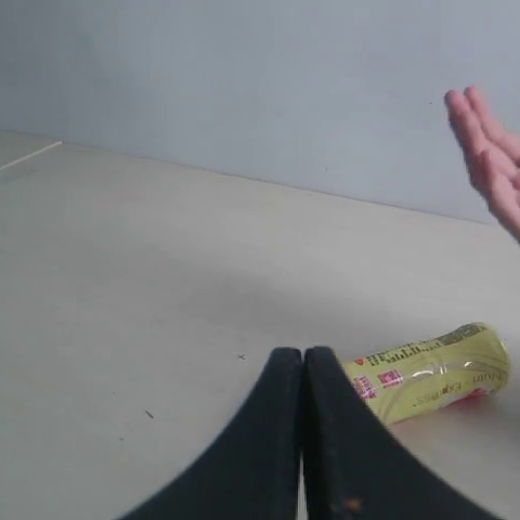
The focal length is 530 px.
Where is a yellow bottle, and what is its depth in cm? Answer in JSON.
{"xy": [430, 385], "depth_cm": 45.7}
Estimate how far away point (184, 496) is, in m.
0.064
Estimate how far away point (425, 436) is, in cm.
47.2
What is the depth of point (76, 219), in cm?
82.9
